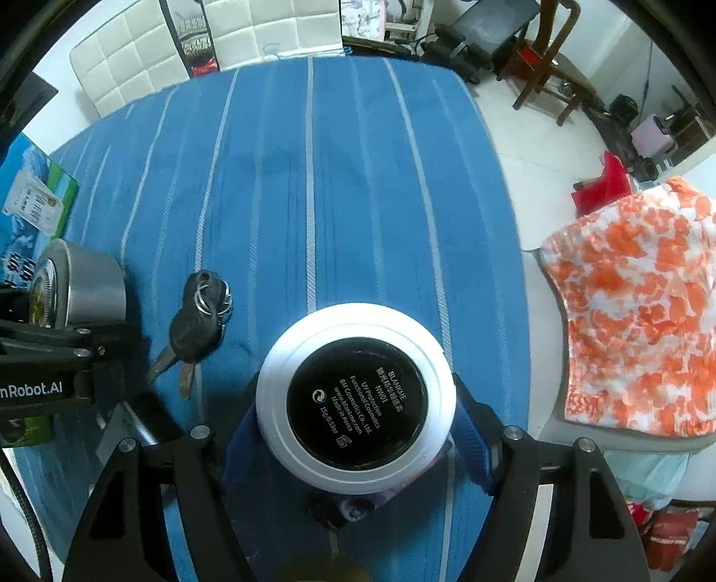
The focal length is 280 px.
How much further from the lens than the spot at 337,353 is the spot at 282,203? 5.4 cm.
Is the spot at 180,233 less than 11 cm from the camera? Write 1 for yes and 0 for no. 0
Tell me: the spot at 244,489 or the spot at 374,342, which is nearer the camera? The spot at 374,342.
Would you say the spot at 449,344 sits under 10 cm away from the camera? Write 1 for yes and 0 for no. 0
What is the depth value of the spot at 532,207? 97.4 cm.
